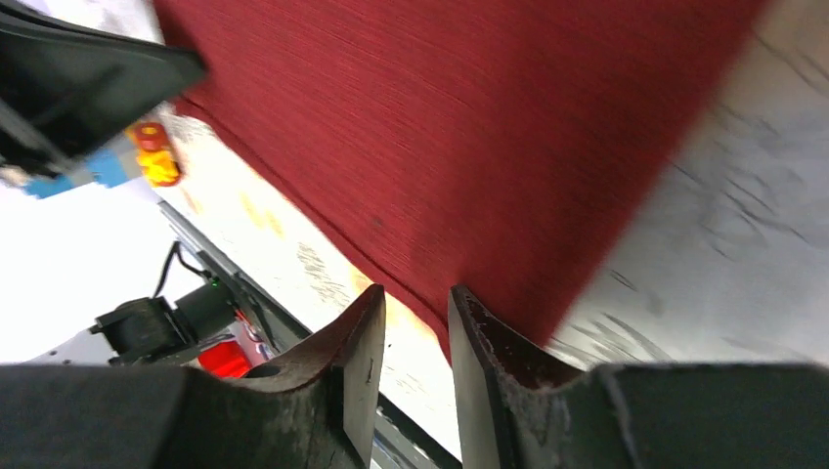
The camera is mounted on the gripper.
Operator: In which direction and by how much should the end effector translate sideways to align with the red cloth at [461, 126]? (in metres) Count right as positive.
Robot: 0.012
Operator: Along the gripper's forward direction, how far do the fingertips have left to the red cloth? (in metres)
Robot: 0.014
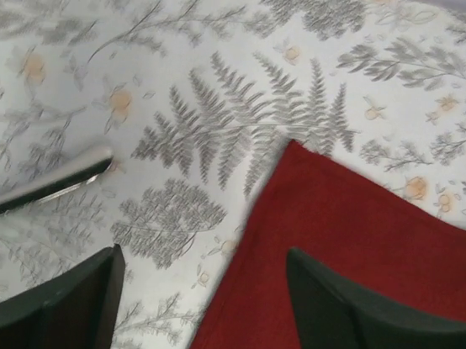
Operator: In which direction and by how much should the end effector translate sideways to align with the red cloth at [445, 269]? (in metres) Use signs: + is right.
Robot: 0.183
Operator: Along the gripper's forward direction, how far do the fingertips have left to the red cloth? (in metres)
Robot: 0.057
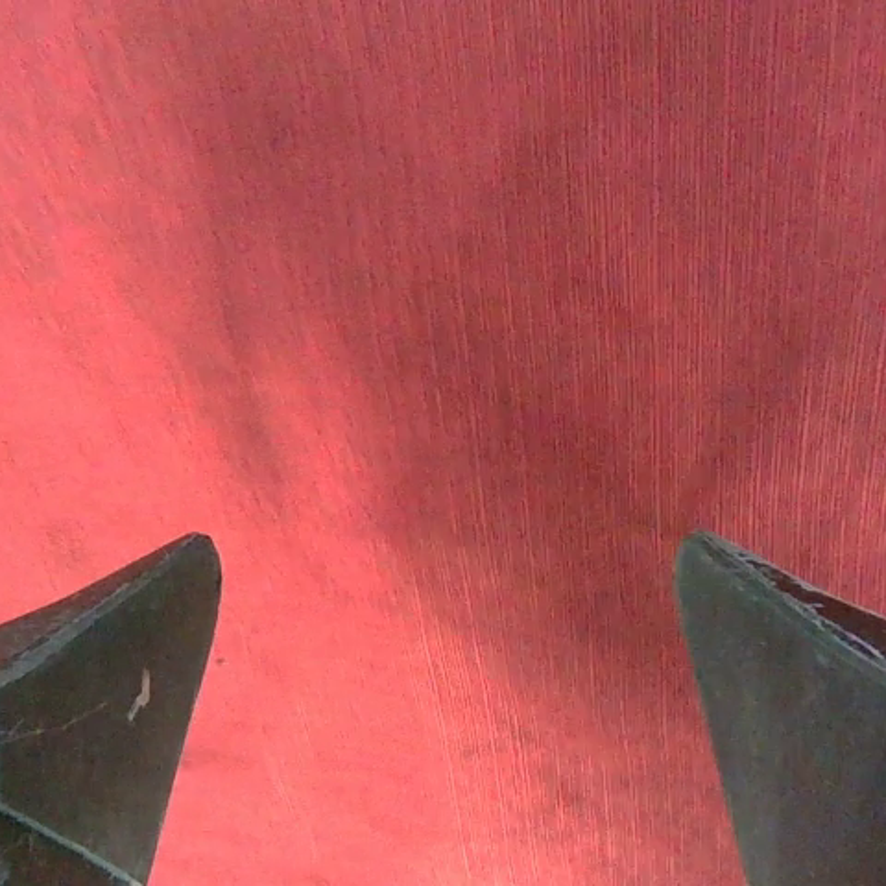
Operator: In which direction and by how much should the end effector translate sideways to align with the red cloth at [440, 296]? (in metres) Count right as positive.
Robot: -0.001
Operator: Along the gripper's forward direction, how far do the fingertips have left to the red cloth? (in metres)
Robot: 0.034
